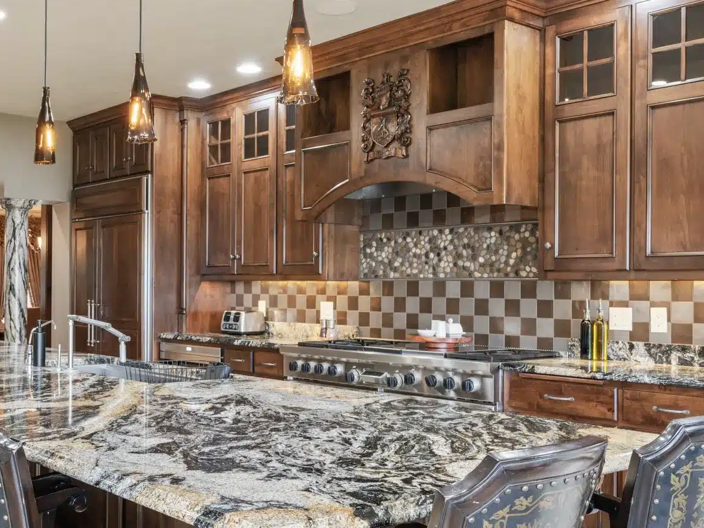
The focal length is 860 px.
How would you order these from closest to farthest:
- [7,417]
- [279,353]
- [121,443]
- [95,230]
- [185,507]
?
[185,507] < [121,443] < [7,417] < [279,353] < [95,230]

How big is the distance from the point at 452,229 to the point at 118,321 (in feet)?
9.16

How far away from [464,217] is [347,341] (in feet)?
3.27

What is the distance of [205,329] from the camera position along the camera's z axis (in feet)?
21.3

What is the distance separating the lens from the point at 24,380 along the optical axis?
3.07 m

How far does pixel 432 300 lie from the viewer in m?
5.34

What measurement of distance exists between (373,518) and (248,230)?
4.73 m

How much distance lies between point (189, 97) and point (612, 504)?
507cm

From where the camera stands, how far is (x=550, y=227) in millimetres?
4409

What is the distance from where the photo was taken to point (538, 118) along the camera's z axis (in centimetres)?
450

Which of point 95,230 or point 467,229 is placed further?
point 95,230

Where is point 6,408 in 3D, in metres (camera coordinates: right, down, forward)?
(-0.99, 0.42, 2.34)

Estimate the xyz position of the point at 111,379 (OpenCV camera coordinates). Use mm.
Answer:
(-939, 454, 3259)

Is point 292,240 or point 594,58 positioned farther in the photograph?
point 292,240

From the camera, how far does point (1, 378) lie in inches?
123

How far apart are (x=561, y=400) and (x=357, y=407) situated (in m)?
1.64

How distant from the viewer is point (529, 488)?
4.11 ft

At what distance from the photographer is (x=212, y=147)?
6.41 m

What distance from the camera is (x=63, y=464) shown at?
164 centimetres

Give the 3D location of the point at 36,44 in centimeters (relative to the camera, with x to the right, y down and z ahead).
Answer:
(-186, -130, 488)

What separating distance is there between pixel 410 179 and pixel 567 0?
1.13 meters

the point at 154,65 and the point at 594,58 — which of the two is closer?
the point at 594,58

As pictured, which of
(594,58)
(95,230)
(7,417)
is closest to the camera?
(7,417)
